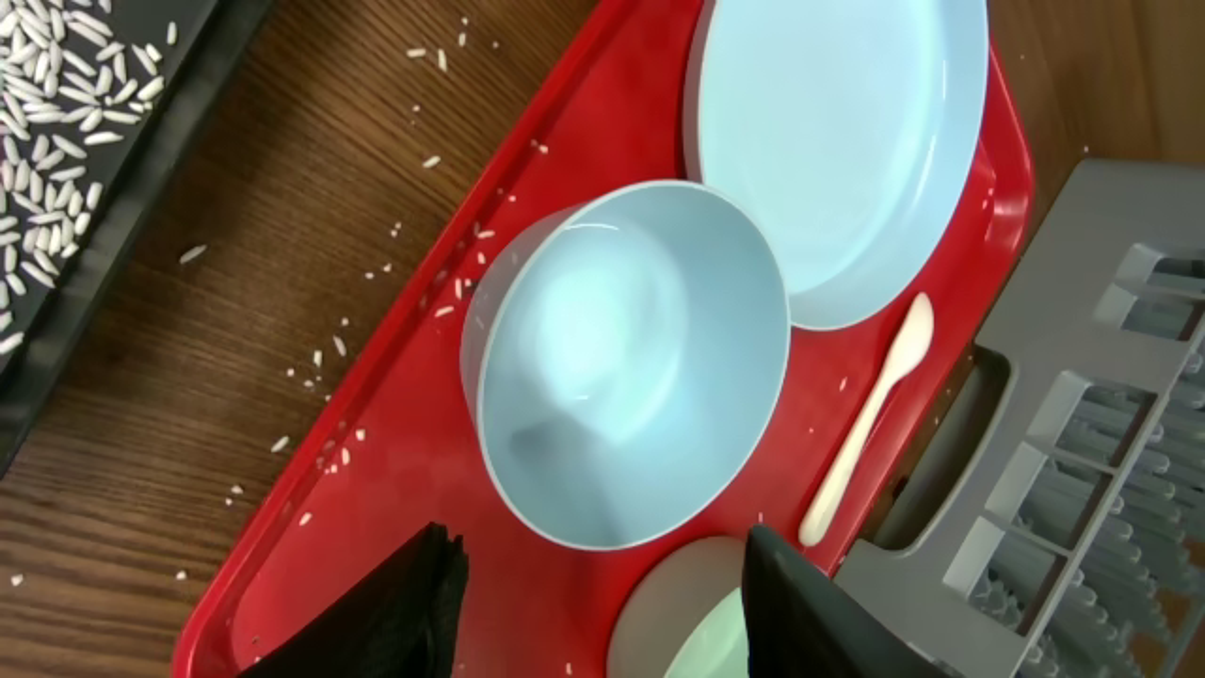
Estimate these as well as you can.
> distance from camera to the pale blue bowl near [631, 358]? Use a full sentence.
Along the camera's viewing axis, the pale blue bowl near [631, 358] is 9.5 in out.
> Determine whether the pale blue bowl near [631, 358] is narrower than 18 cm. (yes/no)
Yes
